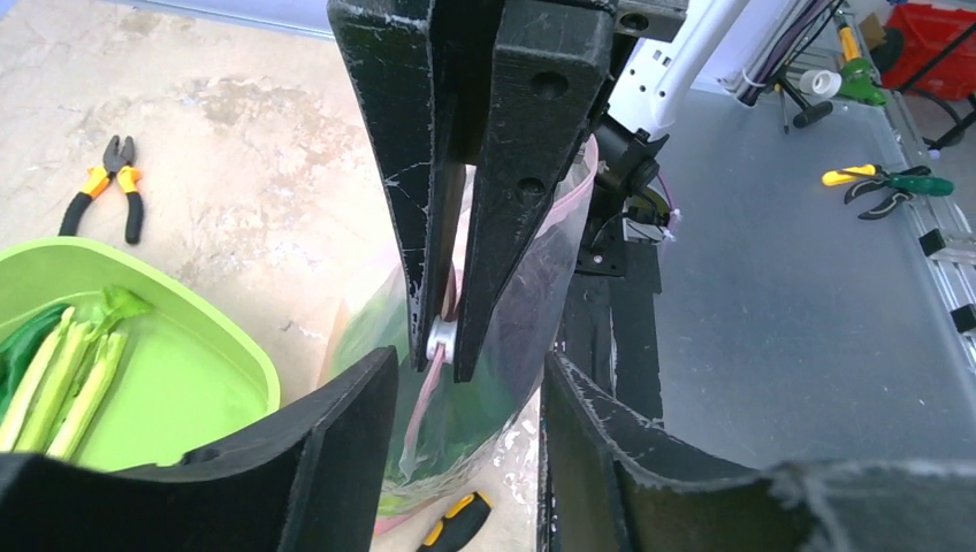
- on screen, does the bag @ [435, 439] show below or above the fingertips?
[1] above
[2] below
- 2
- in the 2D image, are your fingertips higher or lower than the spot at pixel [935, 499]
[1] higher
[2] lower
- 1
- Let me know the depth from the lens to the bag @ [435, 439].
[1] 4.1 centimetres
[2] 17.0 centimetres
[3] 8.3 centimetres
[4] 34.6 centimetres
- 2
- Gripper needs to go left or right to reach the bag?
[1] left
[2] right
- 1
